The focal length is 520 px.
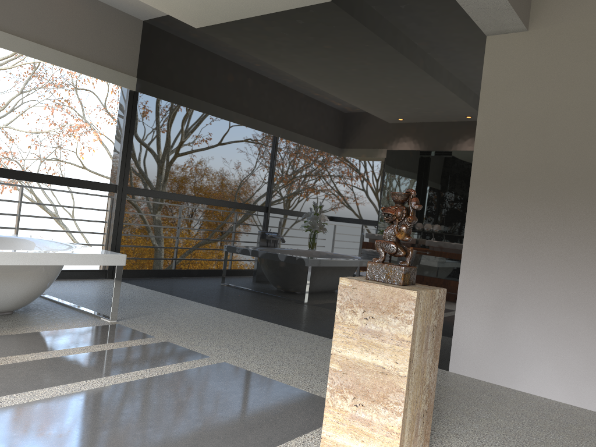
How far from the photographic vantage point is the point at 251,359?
10.7 ft

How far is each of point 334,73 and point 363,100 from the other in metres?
0.39

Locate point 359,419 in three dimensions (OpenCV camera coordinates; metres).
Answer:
(0.23, 0.75, 1.92)

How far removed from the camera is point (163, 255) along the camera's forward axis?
5.42m

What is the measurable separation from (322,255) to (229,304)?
114cm

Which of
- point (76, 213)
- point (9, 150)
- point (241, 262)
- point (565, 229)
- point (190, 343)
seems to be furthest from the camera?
point (76, 213)

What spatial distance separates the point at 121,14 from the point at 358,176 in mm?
3532

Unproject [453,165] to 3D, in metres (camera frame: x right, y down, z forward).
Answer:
(1.09, -0.37, 3.62)

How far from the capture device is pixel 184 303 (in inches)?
194

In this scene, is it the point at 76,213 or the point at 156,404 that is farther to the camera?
the point at 76,213

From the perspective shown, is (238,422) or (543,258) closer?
(238,422)

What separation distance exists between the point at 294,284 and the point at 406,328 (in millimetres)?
2569

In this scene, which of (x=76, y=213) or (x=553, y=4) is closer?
(x=553, y=4)

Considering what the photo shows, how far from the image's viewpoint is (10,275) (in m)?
3.43

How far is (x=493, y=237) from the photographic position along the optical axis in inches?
135

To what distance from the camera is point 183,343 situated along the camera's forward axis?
344cm

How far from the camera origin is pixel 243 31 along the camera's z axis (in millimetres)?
4963

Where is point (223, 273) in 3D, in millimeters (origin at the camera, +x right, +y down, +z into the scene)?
(-707, 519, 4879)

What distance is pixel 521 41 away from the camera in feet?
11.2

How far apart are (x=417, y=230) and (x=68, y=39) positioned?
13.3 feet

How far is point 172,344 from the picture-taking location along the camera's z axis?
11.1 ft

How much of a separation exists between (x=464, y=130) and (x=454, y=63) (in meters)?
0.49

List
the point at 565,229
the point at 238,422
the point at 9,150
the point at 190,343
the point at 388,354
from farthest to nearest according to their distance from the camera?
the point at 9,150 → the point at 190,343 → the point at 565,229 → the point at 238,422 → the point at 388,354
